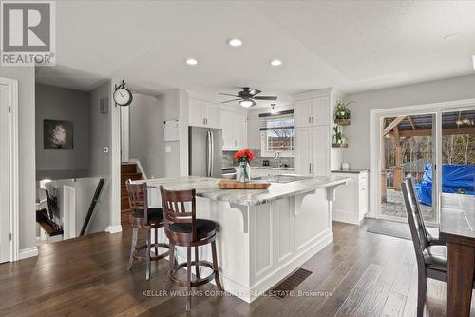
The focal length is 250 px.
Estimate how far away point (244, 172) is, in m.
2.549
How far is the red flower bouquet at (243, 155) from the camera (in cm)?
250.0
